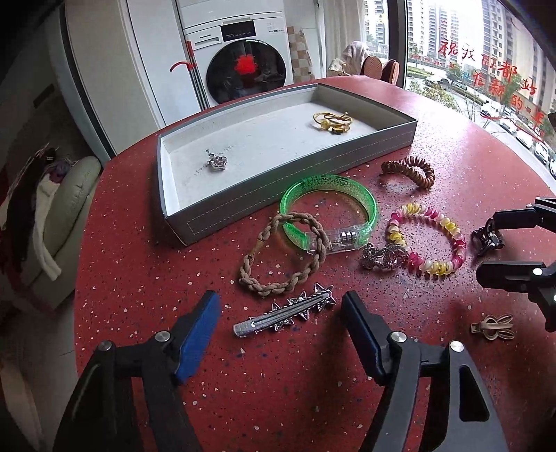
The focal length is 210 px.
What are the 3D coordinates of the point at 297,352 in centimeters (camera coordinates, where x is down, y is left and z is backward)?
(6.5, -1.0, -11.0)

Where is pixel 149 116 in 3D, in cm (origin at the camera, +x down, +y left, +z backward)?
(-54.8, 59.4, -72.7)

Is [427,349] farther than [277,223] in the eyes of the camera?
No

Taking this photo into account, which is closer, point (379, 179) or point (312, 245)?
point (312, 245)

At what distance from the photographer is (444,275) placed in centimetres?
12.1

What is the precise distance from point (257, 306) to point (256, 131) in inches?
9.31

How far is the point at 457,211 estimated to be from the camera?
0.152m

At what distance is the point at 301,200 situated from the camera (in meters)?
0.180

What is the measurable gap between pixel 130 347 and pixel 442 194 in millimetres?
262

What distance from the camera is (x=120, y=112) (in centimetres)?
63.1

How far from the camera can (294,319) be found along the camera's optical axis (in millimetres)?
122

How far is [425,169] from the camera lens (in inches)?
6.84

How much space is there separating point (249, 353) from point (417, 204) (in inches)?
6.48

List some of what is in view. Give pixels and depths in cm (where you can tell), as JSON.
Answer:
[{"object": "green bangle", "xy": [330, 205]}, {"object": "washing machine", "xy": [243, 66], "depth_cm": 93.9}, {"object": "grey tray", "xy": [243, 212], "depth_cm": 17.0}, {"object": "silver pendant", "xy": [217, 162], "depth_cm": 21.9}, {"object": "braided cord bracelet", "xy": [283, 257]}, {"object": "sofa", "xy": [59, 216]}]

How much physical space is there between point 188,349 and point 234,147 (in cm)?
23.4

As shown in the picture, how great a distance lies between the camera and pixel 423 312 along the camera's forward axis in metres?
0.110

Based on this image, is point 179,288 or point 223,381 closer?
point 223,381

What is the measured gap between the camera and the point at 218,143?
262mm
